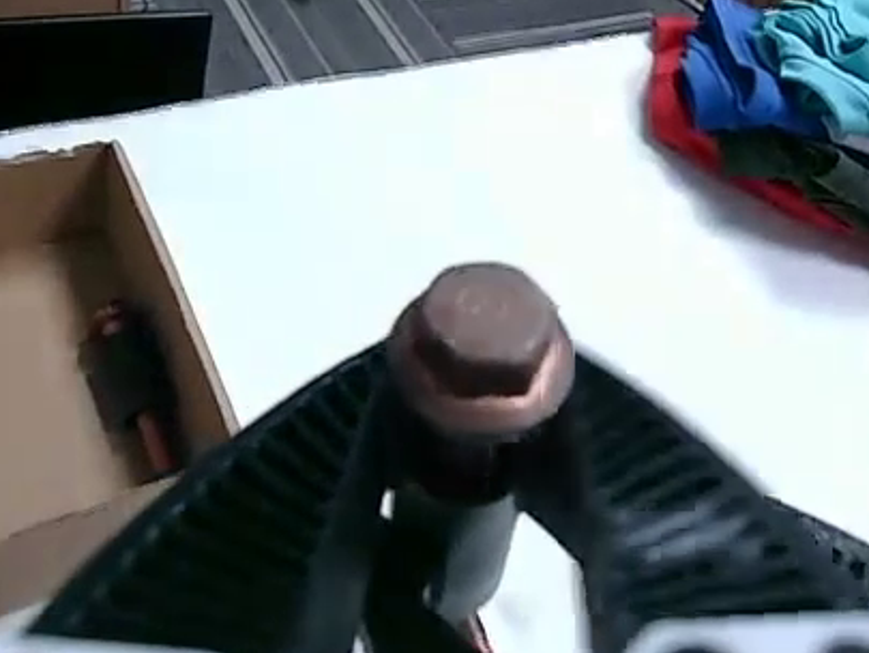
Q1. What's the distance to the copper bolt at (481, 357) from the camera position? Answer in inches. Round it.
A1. 4 inches

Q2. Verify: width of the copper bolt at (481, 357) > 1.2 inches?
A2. no

